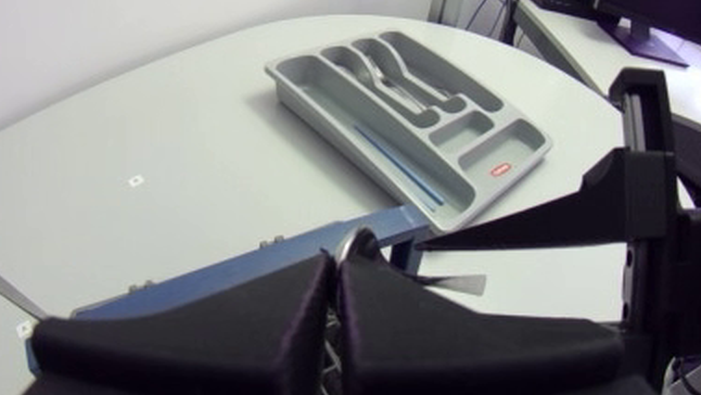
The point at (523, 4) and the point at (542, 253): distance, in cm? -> 100.7
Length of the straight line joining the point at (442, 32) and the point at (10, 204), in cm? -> 89.0
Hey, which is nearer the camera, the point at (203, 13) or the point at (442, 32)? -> point at (203, 13)
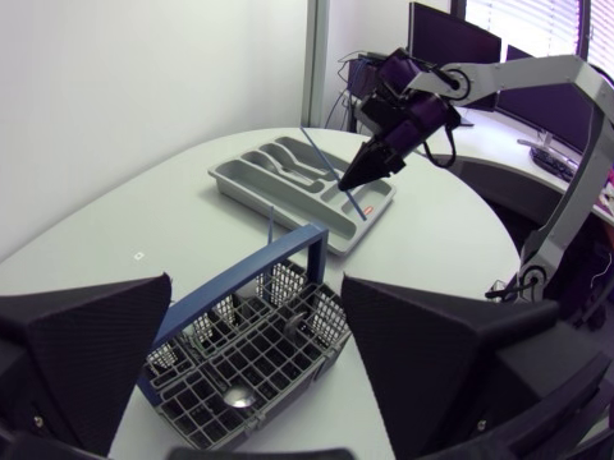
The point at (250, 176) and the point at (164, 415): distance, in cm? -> 55.8
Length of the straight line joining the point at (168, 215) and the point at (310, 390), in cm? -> 45.4
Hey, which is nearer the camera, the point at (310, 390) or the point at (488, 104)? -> point at (310, 390)
